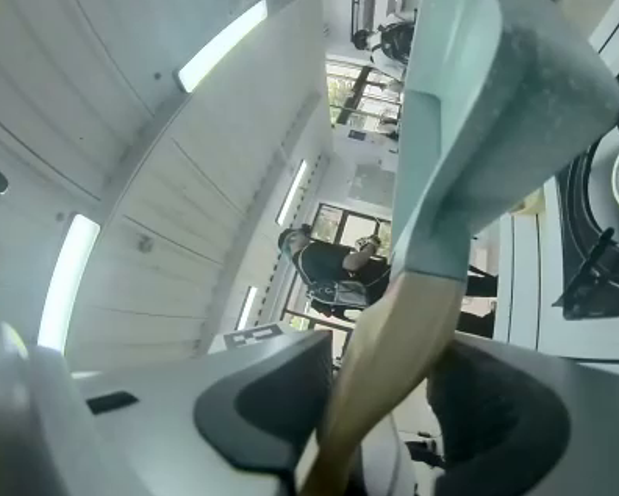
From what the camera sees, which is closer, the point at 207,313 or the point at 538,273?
the point at 538,273

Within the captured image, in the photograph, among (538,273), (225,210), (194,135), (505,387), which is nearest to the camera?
(505,387)

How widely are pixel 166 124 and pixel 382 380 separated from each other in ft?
6.679

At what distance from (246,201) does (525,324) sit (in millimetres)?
3350

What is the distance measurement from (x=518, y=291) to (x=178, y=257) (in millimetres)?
2731

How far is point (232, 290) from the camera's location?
127.39 inches

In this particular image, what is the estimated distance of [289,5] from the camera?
205.2 centimetres

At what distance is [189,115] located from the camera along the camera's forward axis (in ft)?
6.276

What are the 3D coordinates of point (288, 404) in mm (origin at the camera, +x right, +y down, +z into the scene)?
(-10, 56, 82)

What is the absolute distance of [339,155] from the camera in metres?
4.847

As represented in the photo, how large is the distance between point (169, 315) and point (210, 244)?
0.896 meters

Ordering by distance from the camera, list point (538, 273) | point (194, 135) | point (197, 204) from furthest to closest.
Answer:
point (197, 204) > point (194, 135) > point (538, 273)

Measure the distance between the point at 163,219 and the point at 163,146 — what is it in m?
0.640

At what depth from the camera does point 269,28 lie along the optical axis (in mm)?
2131

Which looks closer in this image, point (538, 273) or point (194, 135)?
point (538, 273)

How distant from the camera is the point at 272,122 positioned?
3.164 meters

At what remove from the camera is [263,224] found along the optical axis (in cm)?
358.9

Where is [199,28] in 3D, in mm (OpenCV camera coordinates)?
(-1066, -1742, 1507)

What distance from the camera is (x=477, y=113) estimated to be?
1.93 inches

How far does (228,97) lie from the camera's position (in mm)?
2231

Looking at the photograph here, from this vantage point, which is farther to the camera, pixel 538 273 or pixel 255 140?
pixel 255 140

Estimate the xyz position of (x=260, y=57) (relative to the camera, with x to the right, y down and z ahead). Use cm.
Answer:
(-70.3, -214.4, 229.1)

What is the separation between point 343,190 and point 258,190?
1.938 m
